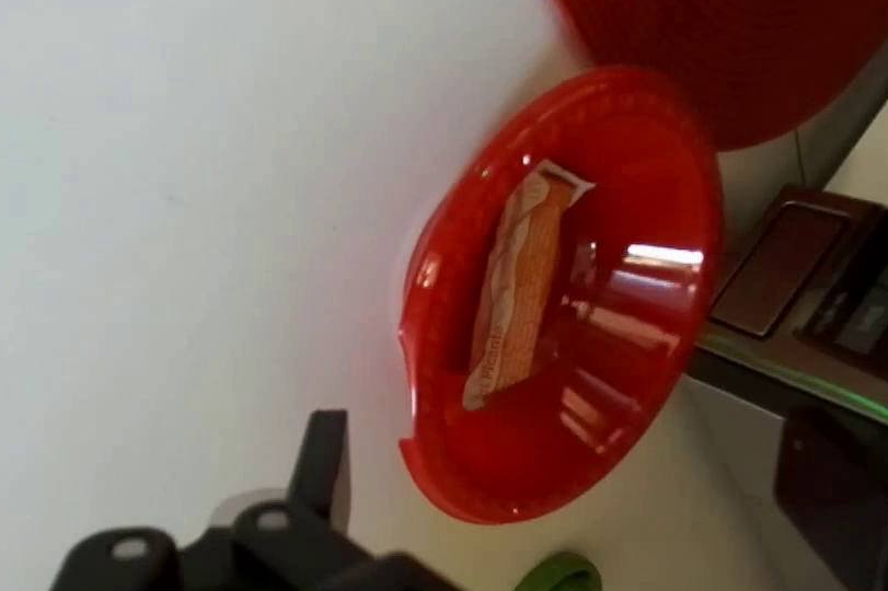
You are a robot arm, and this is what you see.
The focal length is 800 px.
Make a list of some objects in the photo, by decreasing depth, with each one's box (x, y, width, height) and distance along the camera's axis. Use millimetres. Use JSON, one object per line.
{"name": "red plastic bowl", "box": [400, 67, 322, 456], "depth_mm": 288}
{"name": "orange snack packet", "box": [462, 161, 133, 249], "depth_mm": 273}

